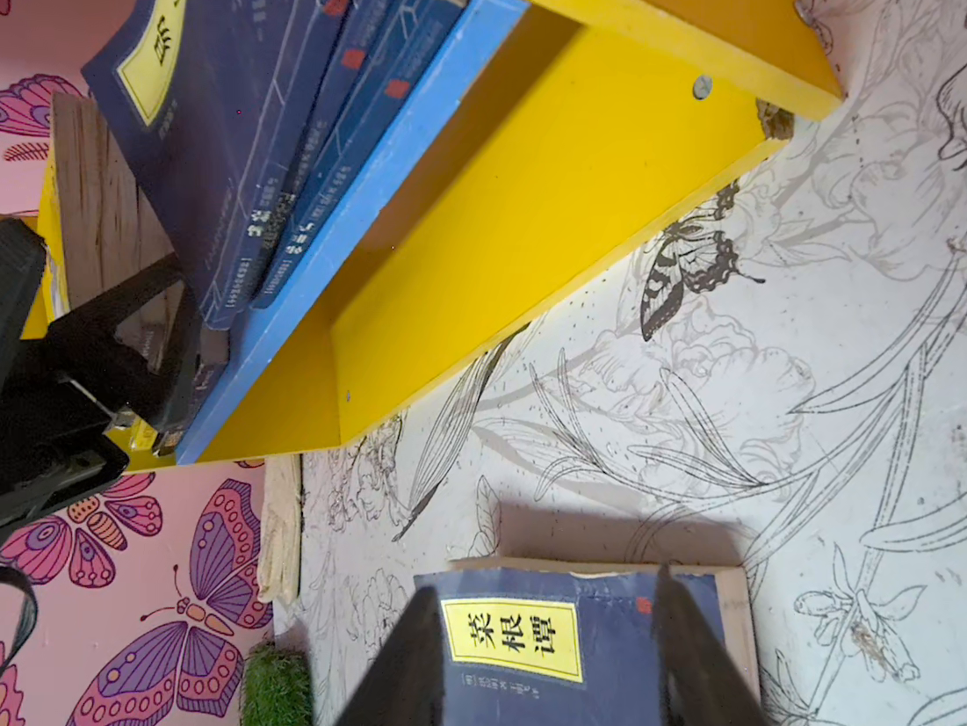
What's the remaining forward stroke to the top floor book at (x=539, y=688)? (Unit: mm) Roughly is fine. Answer in a sentence. -> Looking down the gripper's axis, the fingertips are behind the top floor book at (x=539, y=688) by 107 mm.
Does the hand have to go higher or lower in its camera image to point at the top floor book at (x=539, y=688)? Answer in a sentence. -> For the fingers to point right at the top floor book at (x=539, y=688), the wrist-cam view says move down.
